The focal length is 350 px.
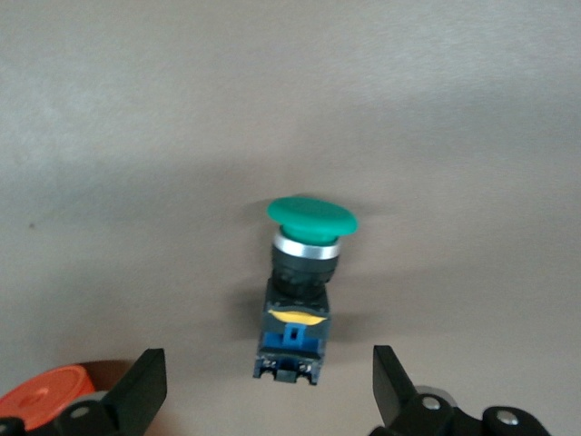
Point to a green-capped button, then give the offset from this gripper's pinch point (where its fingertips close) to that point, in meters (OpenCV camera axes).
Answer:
(304, 273), offset (0.015, -0.041, -0.020)

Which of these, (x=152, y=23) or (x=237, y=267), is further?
(x=237, y=267)

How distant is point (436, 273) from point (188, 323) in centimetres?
13.0

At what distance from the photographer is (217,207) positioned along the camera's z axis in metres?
0.167

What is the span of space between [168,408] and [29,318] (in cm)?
8.8

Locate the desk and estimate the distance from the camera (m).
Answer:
[290,91], 0.152 m

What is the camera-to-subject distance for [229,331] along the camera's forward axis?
18.5cm

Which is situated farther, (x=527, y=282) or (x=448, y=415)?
(x=527, y=282)

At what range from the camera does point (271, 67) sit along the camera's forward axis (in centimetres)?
15.0

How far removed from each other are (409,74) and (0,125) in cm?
18.2

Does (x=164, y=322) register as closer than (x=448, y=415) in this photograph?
No

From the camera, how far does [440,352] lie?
18.8 cm

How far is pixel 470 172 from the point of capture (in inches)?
6.36

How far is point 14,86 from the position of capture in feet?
0.497

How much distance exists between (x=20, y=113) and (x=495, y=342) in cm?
25.7

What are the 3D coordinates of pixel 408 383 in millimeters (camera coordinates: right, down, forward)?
(39, 55, 118)

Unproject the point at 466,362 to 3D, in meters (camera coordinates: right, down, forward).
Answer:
(0.094, 0.077, 0.190)

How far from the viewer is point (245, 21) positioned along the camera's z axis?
14.5 cm

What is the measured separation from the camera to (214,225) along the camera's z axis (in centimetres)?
16.9
